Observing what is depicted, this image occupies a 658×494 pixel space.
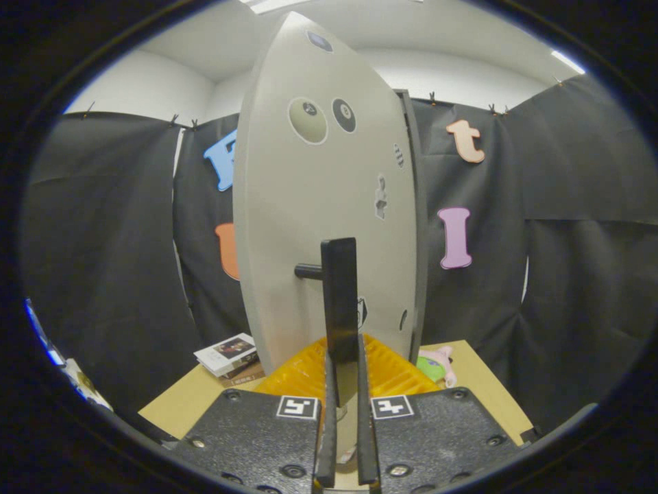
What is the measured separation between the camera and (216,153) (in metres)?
0.99

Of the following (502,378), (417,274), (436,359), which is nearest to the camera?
(417,274)

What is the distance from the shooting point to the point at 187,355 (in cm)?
87.7

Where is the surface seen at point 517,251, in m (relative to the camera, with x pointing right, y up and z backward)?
(0.960, -0.022, -0.824)

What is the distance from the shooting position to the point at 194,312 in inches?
39.33

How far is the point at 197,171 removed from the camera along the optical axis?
39.12 inches

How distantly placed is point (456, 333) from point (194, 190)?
1.64 meters

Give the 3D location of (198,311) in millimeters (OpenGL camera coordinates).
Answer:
(-712, -390, -993)

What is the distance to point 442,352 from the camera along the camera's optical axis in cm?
71.4

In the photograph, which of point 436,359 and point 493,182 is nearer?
point 436,359

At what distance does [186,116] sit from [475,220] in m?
1.91

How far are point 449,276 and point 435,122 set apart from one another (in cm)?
89.8

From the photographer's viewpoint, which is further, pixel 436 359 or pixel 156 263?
pixel 156 263

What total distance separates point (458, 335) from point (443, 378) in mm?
485

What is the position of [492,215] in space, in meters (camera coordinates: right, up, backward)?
(0.792, 0.179, -0.849)

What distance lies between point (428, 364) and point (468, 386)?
0.22m

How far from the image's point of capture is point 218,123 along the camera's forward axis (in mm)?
982

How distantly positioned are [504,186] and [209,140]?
1.64 m

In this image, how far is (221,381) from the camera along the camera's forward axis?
560 millimetres

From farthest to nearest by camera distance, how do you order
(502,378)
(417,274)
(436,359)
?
(502,378) > (436,359) > (417,274)

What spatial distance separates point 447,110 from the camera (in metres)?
0.83

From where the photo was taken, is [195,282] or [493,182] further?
[195,282]

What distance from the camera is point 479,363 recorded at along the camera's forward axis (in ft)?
1.97
